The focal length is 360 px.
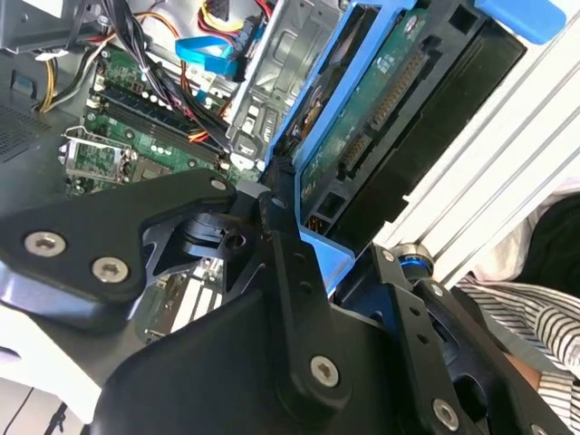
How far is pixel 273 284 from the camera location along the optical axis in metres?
0.081

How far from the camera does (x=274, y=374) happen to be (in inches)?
2.55

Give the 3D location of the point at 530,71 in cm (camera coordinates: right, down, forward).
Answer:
(25.7, -15.4, 37.7)

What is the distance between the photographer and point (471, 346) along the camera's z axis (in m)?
0.098

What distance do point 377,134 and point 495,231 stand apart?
45.3 centimetres

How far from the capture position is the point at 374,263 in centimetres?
11.6

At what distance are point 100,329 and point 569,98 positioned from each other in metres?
0.496

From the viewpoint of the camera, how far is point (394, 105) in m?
0.107

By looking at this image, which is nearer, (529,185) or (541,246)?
(529,185)

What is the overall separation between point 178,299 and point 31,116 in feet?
0.891

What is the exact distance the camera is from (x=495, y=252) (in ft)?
2.362

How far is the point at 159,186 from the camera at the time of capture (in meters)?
0.095

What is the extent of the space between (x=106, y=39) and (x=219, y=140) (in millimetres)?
143

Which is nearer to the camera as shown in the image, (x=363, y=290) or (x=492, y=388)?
(x=492, y=388)

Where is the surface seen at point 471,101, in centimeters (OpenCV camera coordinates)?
(5.2, -3.2, 10.1)

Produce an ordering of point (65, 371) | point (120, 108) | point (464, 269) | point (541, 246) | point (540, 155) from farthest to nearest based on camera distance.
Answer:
point (541, 246) → point (464, 269) → point (540, 155) → point (120, 108) → point (65, 371)

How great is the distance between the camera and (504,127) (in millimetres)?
409

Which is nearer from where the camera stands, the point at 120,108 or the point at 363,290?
the point at 363,290

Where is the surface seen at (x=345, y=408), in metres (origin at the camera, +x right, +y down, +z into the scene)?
(0.011, 0.035, 0.065)

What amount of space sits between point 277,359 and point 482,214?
0.482 meters

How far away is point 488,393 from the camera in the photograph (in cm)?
8.9

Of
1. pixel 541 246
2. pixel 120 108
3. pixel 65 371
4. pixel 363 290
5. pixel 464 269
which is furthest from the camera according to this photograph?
pixel 541 246
